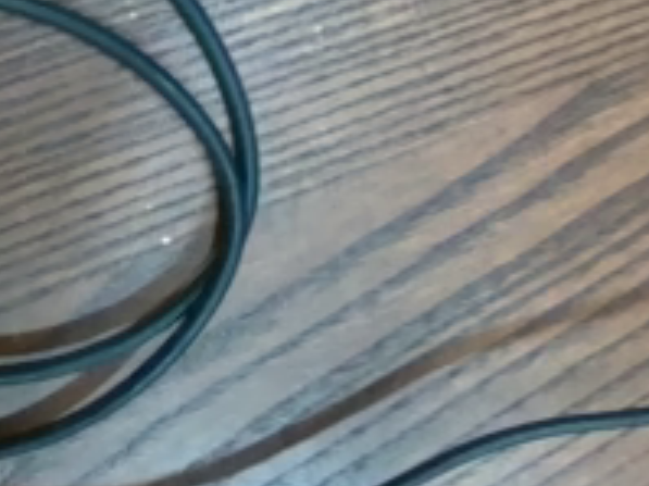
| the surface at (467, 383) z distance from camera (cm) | 23 |
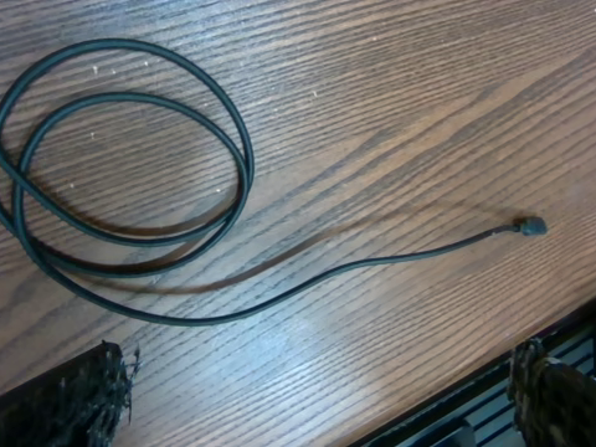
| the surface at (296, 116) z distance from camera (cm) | 20 |
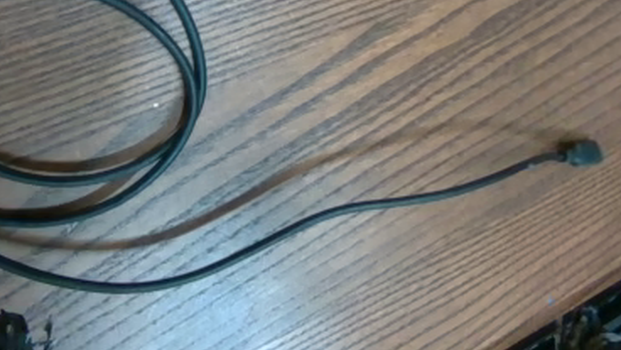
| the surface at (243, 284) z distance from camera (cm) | 24 |
